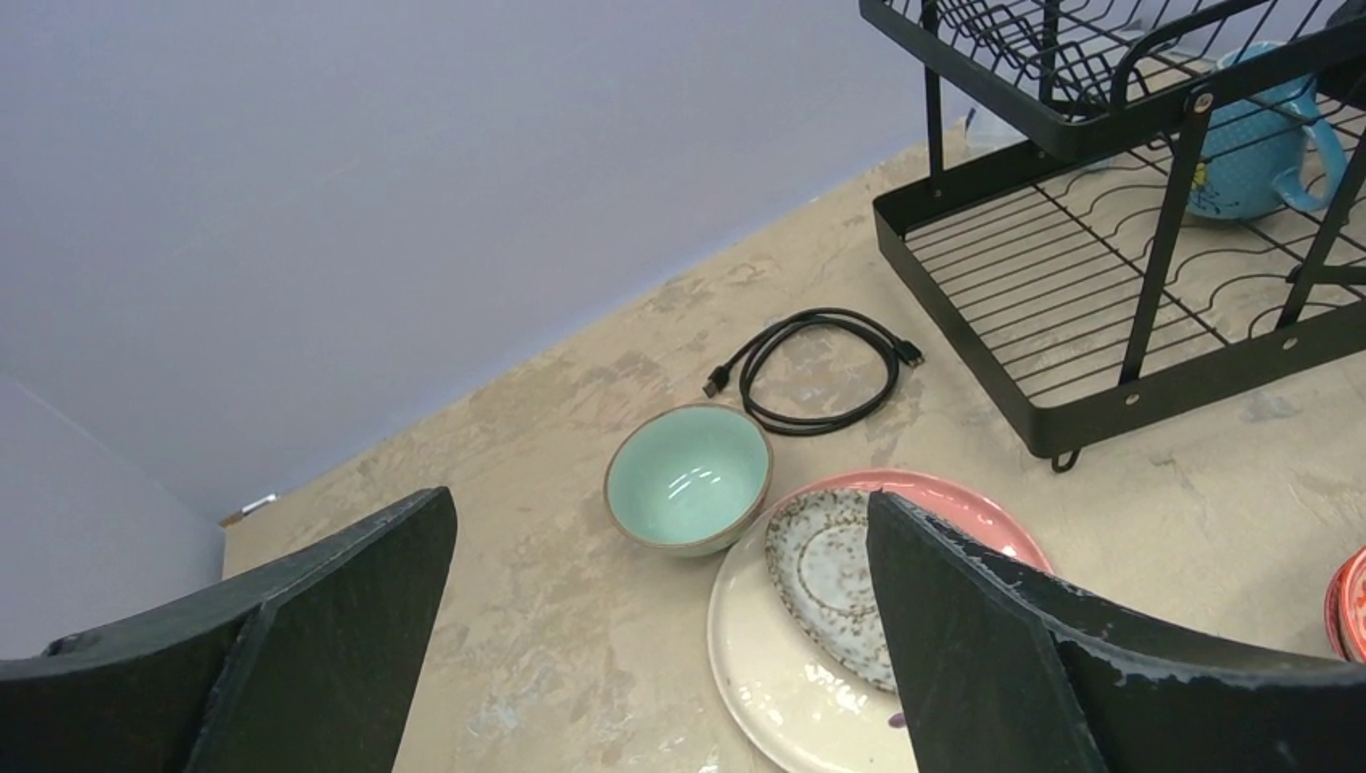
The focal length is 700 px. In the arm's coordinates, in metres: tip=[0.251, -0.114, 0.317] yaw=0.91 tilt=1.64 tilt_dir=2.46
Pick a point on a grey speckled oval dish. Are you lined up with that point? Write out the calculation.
Grey speckled oval dish: pixel (817, 527)
Spot straight below the gripper: below the picture
Error right in the picture ≈ 0.008 m
Error up in the picture ≈ 0.184 m
Picture right, in the arm's axes = (cos(yaw), sin(yaw)) = (cos(0.91), sin(0.91)) = (0.614, 0.790)
Picture up, in the arm's axes = (-sin(yaw), cos(yaw)) = (-0.790, 0.614)
Move = error right × picture right + error up × picture up = 0.008 × (0.614, 0.790) + 0.184 × (-0.790, 0.614) = (-0.140, 0.119) m
Target = tip + move = (0.251, -0.114) + (-0.140, 0.119) = (0.111, 0.005) m
Distance to move = √((-0.140)² + 0.119²) = 0.184 m
Lined up (within 0.02 m)? 0.184 ≥ 0.02, so no
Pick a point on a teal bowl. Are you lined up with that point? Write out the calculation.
Teal bowl: pixel (690, 471)
Spot straight below the gripper: below the picture
Error right in the picture ≈ -0.076 m
Error up in the picture ≈ 0.238 m
Picture right, in the arm's axes = (cos(yaw), sin(yaw)) = (cos(0.91), sin(0.91)) = (0.614, 0.790)
Picture up, in the arm's axes = (-sin(yaw), cos(yaw)) = (-0.790, 0.614)
Move = error right × picture right + error up × picture up = -0.076 × (0.614, 0.790) + 0.238 × (-0.790, 0.614) = (-0.235, 0.086) m
Target = tip + move = (0.251, -0.114) + (-0.235, 0.086) = (0.016, -0.028) m
Distance to move = √((-0.235)² + 0.086²) = 0.250 m
Lined up (within 0.02 m)? 0.250 ≥ 0.02, so no
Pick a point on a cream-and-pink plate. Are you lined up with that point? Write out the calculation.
Cream-and-pink plate: pixel (812, 715)
Spot straight below the gripper: below the picture
Error right in the picture ≈ -0.012 m
Error up in the picture ≈ 0.067 m
Picture right, in the arm's axes = (cos(yaw), sin(yaw)) = (cos(0.91), sin(0.91)) = (0.614, 0.790)
Picture up, in the arm's axes = (-sin(yaw), cos(yaw)) = (-0.790, 0.614)
Move = error right × picture right + error up × picture up = -0.012 × (0.614, 0.790) + 0.067 × (-0.790, 0.614) = (-0.060, 0.032) m
Target = tip + move = (0.251, -0.114) + (-0.060, 0.032) = (0.191, -0.082) m
Distance to move = √((-0.060)² + 0.032²) = 0.068 m
Lined up (within 0.02 m)? 0.068 ≥ 0.02, so no
